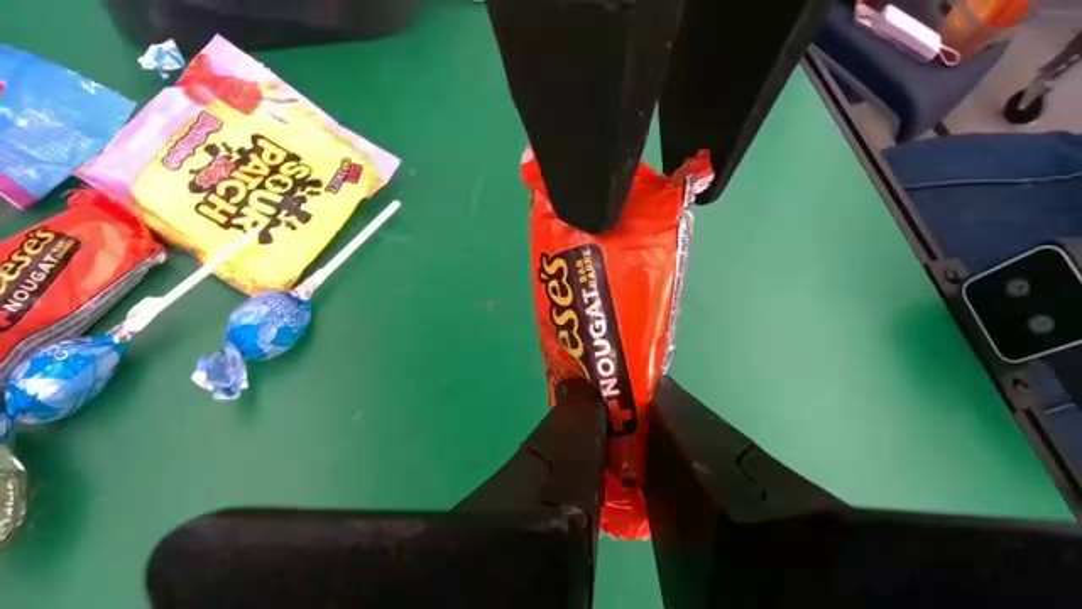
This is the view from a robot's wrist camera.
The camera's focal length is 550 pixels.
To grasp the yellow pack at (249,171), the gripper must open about 6.1 cm.
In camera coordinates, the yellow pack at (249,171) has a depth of 19.0 cm.
